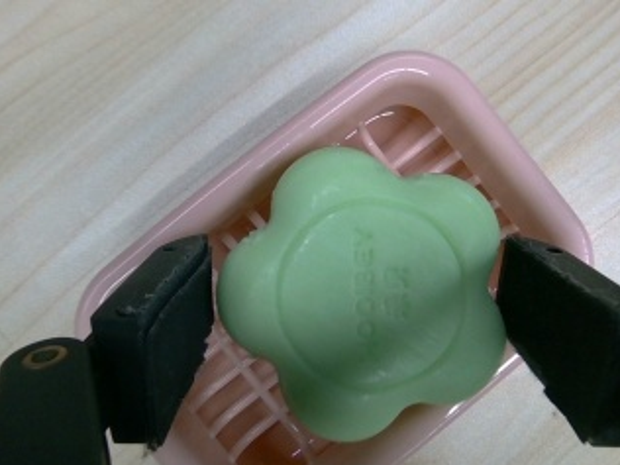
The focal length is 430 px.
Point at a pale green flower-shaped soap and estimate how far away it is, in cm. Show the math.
Location: (354, 299)
Edges: (285, 175), (462, 398)
Span in the image = √((462 − 285)² + (398 − 175)²) = 285 px
True span ≈ 6.1 cm
Depth = focal length × true span ÷ span in the image = 430 × 6.1 ÷ 285 = 9.2 cm
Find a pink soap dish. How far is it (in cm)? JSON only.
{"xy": [405, 110], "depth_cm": 12.5}
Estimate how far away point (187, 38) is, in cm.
13.8
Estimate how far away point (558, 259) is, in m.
0.08
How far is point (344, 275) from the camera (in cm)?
8.8
